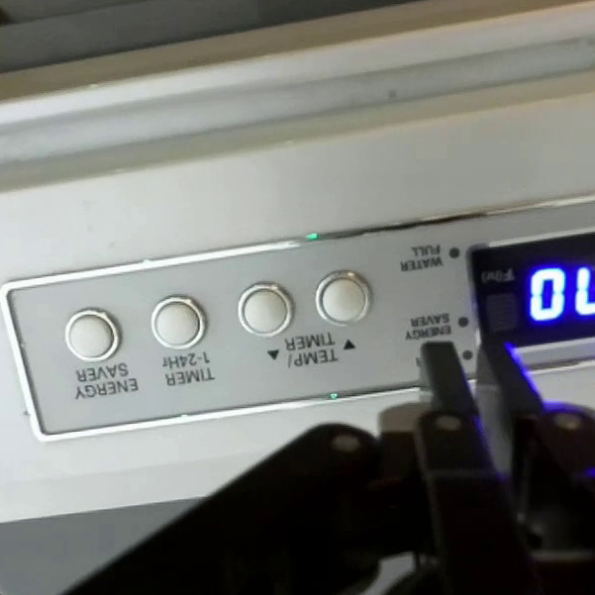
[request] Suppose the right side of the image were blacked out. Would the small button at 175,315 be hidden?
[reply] No.
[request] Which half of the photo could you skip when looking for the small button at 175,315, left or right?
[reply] Right.
